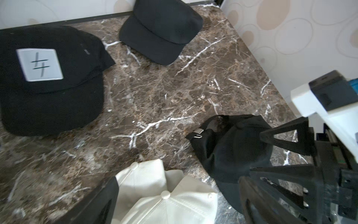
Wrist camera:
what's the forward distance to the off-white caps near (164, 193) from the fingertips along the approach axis Roughly 56 millimetres ahead of the tips.
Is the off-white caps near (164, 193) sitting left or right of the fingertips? Going by the photo, left.
